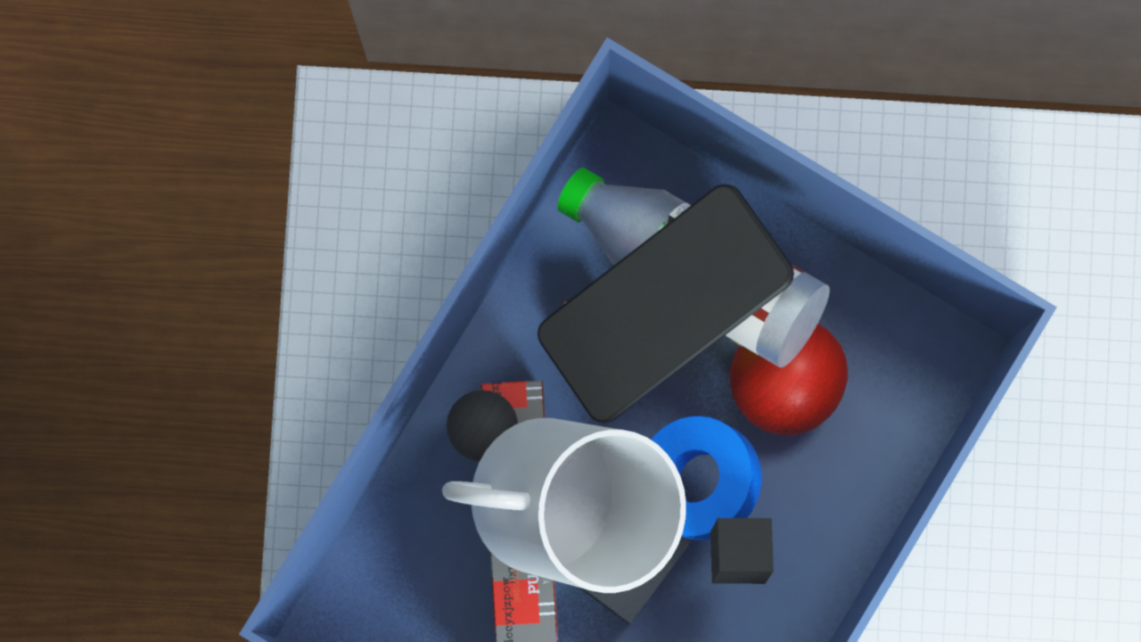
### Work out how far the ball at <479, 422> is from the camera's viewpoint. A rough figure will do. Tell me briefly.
2.0 m or so.

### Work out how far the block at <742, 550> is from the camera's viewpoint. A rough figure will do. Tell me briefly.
2.0 m or so.

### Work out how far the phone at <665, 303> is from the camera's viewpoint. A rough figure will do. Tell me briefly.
2.0 m or so.

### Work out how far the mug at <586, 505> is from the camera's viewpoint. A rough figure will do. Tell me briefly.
2.1 m or so.

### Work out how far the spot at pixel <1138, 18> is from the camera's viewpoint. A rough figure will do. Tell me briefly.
2.6 m or so.

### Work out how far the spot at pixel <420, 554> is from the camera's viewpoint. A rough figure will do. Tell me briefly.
2.2 m or so.

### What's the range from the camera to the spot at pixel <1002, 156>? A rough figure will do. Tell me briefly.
Close to 2.2 m.

